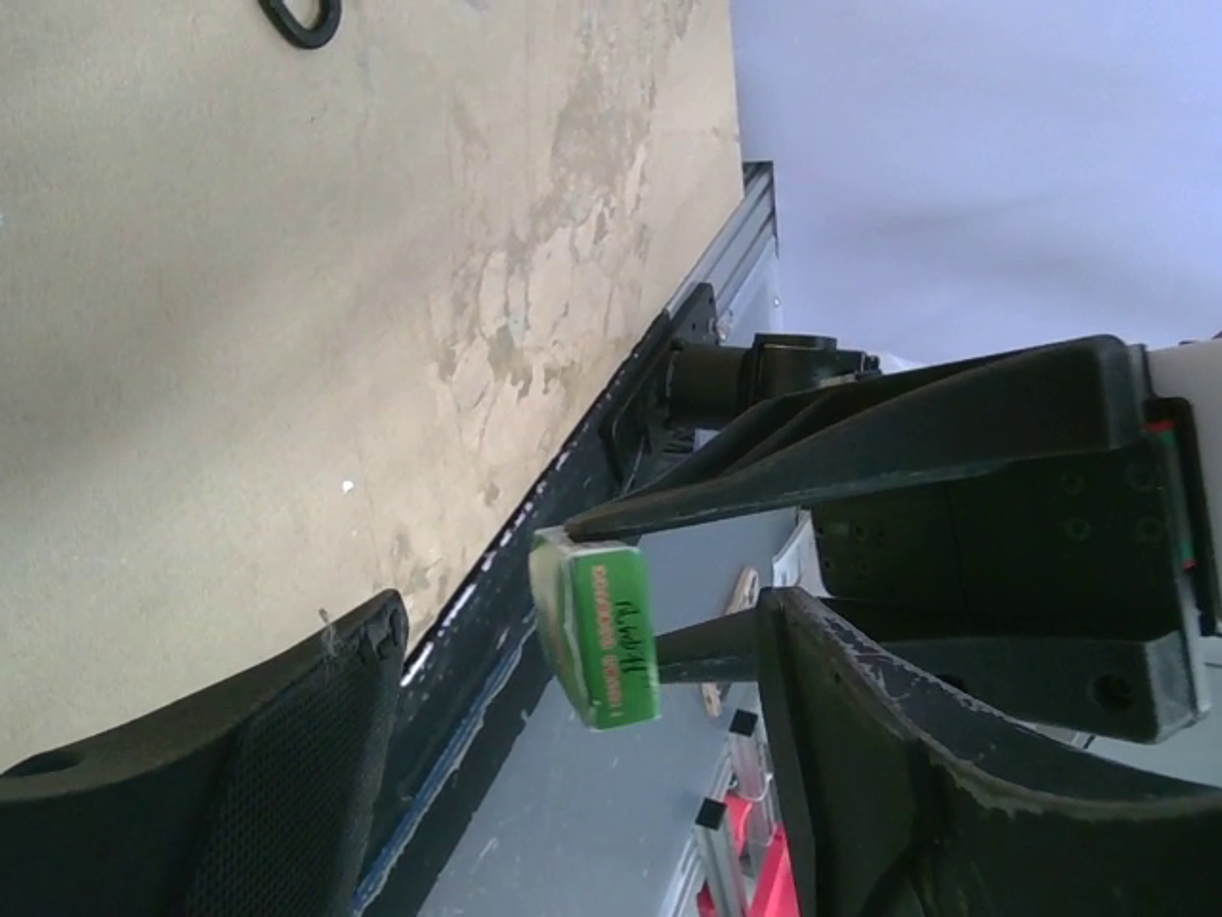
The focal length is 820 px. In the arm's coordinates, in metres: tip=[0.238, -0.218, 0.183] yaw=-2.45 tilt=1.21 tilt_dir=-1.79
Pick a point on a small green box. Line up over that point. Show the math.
Small green box: at (589, 577)
Spot straight below the gripper: (17, 494)
Offset right in the image ≈ 0.009 m
Offset up in the image ≈ 0.002 m
Image right, in the arm's axes = (cos(yaw), sin(yaw)) = (cos(-2.45), sin(-2.45)) = (-0.770, -0.638)
Image up, in the arm's axes = (-sin(yaw), cos(yaw)) = (0.638, -0.770)
Move = offset right × image right + offset up × image up = 0.009 × (-0.770, -0.638) + 0.002 × (0.638, -0.770) = (-0.006, -0.007) m
Target = tip + move = (0.238, -0.218) + (-0.006, -0.007) = (0.232, -0.225) m
Length of the move = √((-0.006)² + (-0.007)²) = 0.009 m
Lined up to begin with (within 0.02 m)? 0.009 < 0.02, so yes
